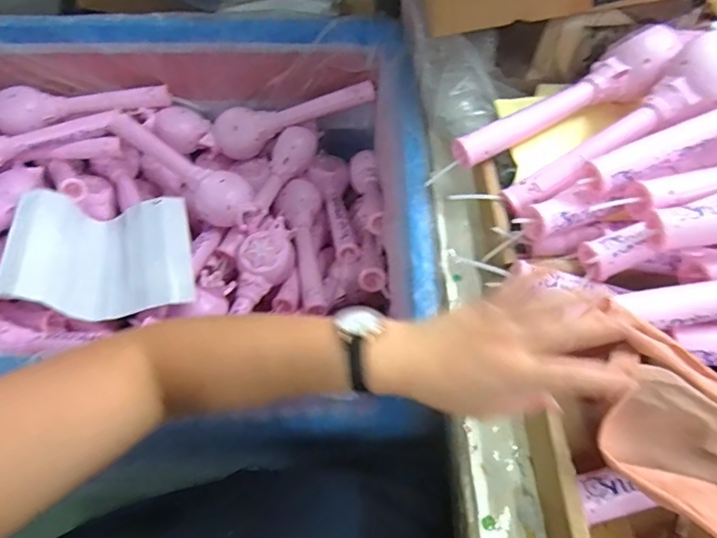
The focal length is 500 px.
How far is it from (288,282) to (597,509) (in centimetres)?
54.3

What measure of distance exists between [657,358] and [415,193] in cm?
29.7

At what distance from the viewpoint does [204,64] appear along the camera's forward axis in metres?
0.840

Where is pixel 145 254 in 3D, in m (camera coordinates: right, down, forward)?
(-0.316, -0.022, 0.746)

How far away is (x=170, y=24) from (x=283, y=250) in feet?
1.308

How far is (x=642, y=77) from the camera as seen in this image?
0.557 m

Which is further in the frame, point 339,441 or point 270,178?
point 270,178

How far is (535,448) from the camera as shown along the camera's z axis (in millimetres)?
439

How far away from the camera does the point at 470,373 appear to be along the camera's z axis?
0.330 meters

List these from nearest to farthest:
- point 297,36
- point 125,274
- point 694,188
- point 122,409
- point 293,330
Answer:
point 122,409 → point 293,330 → point 694,188 → point 125,274 → point 297,36

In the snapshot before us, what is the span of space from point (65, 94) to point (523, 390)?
2.920ft

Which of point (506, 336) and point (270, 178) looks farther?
point (270, 178)

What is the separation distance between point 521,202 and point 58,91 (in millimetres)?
792

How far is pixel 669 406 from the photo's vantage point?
1.190 ft

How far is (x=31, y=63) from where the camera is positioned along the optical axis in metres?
0.810

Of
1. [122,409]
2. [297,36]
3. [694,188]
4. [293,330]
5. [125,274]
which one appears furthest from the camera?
[297,36]

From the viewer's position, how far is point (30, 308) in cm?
67.4

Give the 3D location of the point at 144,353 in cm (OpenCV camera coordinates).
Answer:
(-14.5, 5.7, 34.0)

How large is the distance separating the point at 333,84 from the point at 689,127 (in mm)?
553

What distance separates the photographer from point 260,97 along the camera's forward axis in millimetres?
880

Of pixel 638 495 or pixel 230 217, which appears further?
pixel 230 217

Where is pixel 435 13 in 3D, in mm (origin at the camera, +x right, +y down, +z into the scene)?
(84, -279, 546)

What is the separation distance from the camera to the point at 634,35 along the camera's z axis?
558mm
